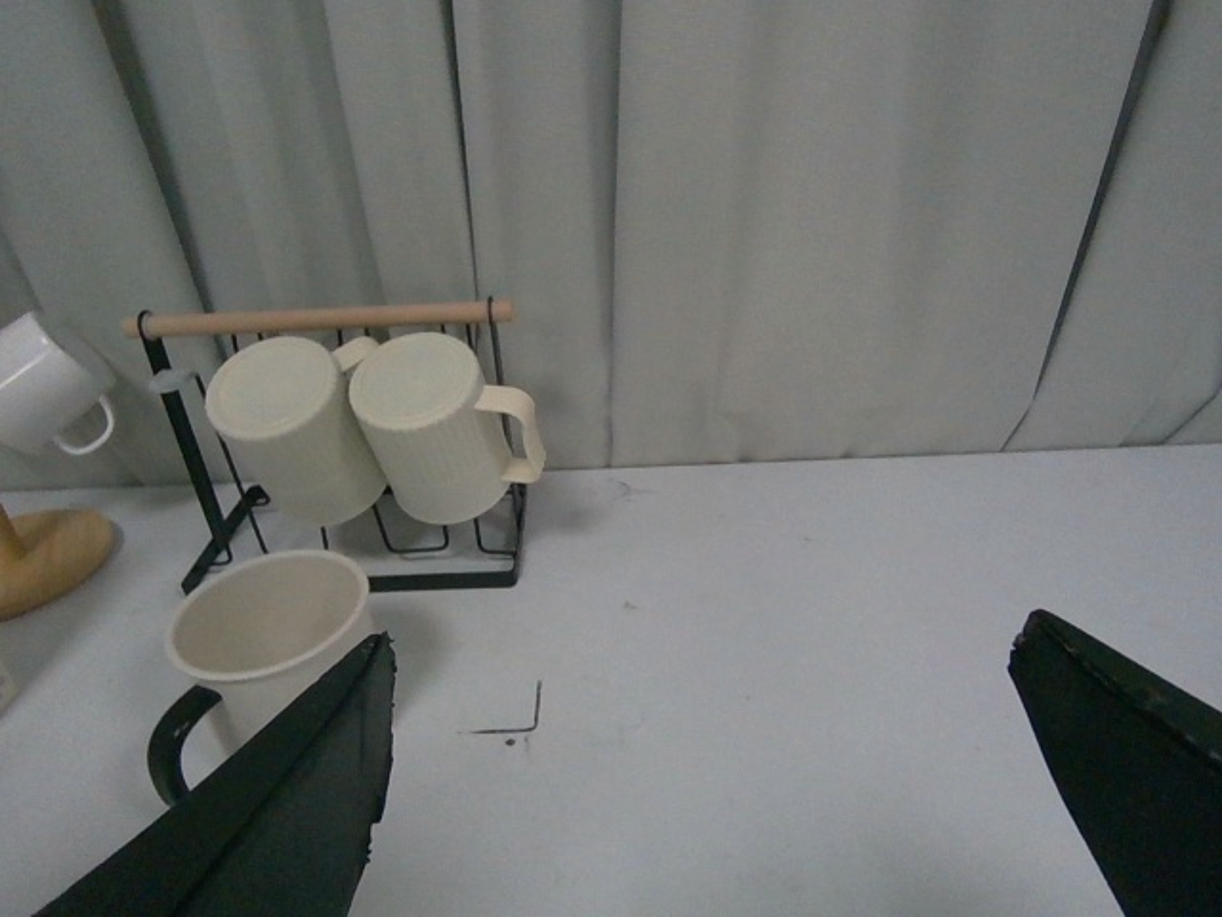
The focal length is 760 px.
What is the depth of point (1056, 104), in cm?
47.4
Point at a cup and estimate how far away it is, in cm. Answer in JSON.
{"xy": [426, 409], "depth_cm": 41.8}
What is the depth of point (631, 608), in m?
0.501
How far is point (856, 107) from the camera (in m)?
0.479
